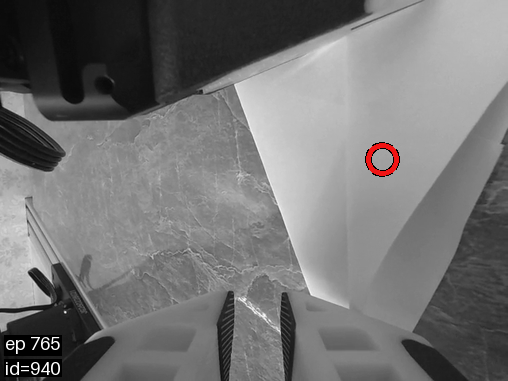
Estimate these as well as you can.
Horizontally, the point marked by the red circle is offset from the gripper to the right.
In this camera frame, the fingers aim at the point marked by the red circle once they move up.
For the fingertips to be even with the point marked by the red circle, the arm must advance 15 mm.
